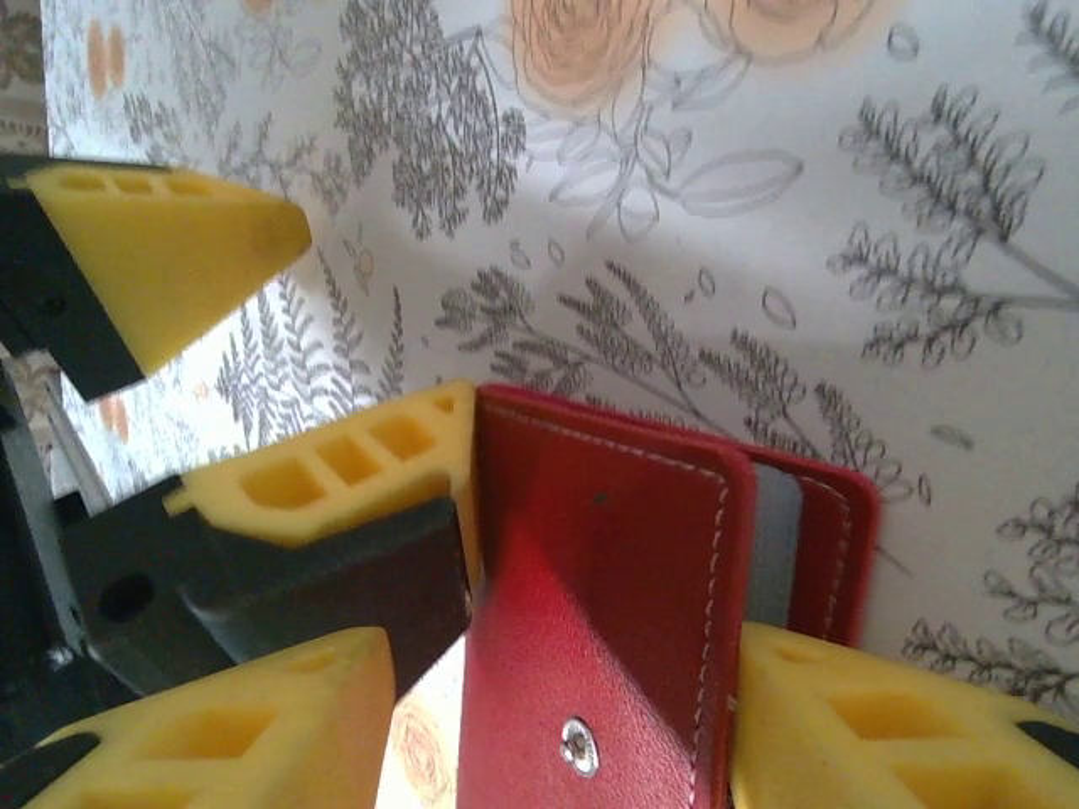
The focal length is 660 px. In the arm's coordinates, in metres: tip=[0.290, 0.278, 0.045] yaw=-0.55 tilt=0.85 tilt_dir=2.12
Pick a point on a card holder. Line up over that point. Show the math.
Card holder: at (619, 526)
Going straight down, the gripper lands at: (611, 626)
Gap right in the image ≈ 0.002 m
Gap up in the image ≈ 0.016 m
Image right, in the arm's axes = (cos(yaw), sin(yaw)) = (cos(-0.55), sin(-0.55)) = (0.853, -0.523)
Image up, in the arm's axes = (-sin(yaw), cos(yaw)) = (0.523, 0.853)
Move = gap right * image right + gap up * image up = 0.002 * (0.853, -0.523) + 0.016 * (0.523, 0.853) = (0.010, 0.013) m
Goal = tip + move = (0.290, 0.278) + (0.010, 0.013) = (0.300, 0.291) m
Length of the move = sqrt(0.010^2 + 0.013^2) = 0.016 m
Lined up already (within 0.02 m)? 0.016 < 0.02, so yes
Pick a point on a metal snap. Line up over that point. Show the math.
Metal snap: at (579, 742)
Going straight down, the gripper lands at: (611, 626)
Gap right in the image ≈ -0.010 m
Gap up in the image ≈ -0.025 m
Image right, in the arm's axes = (cos(yaw), sin(yaw)) = (cos(-0.55), sin(-0.55)) = (0.853, -0.523)
Image up, in the arm's axes = (-sin(yaw), cos(yaw)) = (0.523, 0.853)
Move = gap right * image right + gap up * image up = -0.010 * (0.853, -0.523) + (-0.025) * (0.523, 0.853) = (-0.022, -0.016) m
Goal = tip + move = (0.290, 0.278) + (-0.022, -0.016) = (0.268, 0.262) m
Length of the move = sqrt((-0.022)^2 + (-0.016)^2) = 0.027 m
Lined up already (within 0.02 m)? 0.027 >= 0.02, so no
